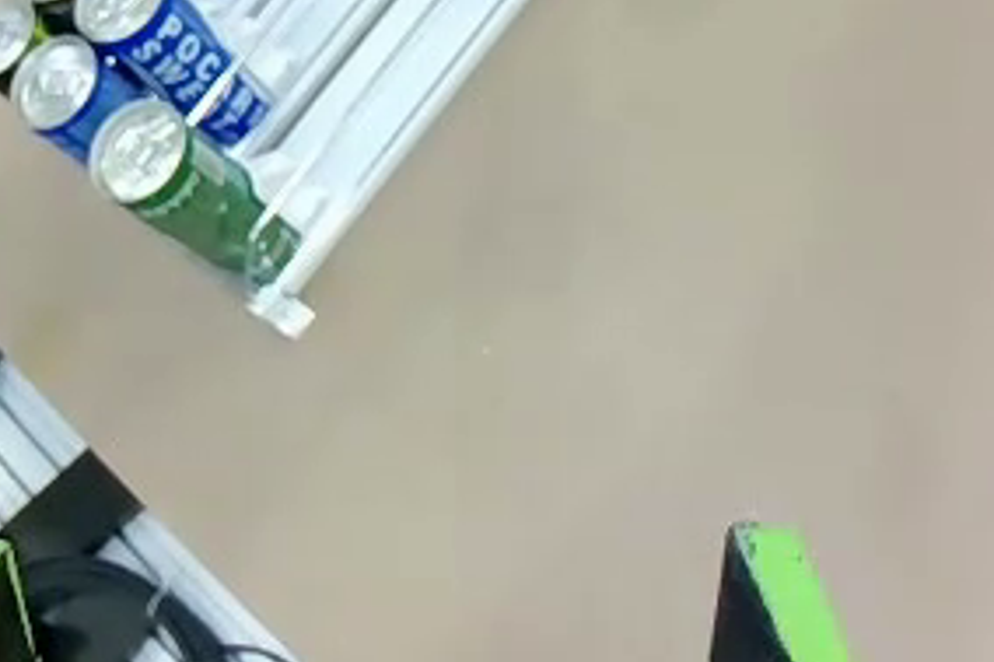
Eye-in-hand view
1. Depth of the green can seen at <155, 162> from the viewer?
584mm
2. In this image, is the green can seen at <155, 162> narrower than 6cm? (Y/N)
Y
